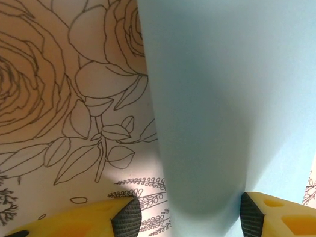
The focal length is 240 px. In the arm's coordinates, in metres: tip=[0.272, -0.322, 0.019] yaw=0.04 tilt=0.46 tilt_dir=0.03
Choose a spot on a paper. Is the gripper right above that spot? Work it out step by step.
Paper: pixel (247, 93)
Spot straight below the gripper: (183, 196)
Gap right in the picture ≈ 0.027 m
Gap up in the picture ≈ 0.041 m
Picture right, in the arm's axes = (cos(yaw), sin(yaw)) = (cos(0.04), sin(0.04)) = (0.999, 0.040)
Picture up, in the arm's axes = (-sin(yaw), cos(yaw)) = (-0.040, 0.999)
Move = gap right * picture right + gap up * picture up = 0.027 * (0.999, 0.040) + 0.041 * (-0.040, 0.999) = (0.025, 0.042) m
New position = tip + move = (0.272, -0.322) + (0.025, 0.042) = (0.297, -0.280) m
Distance to move = sqrt(0.025^2 + 0.042^2) = 0.049 m
Lined up (within 0.02 m)? 0.049 >= 0.02, so no
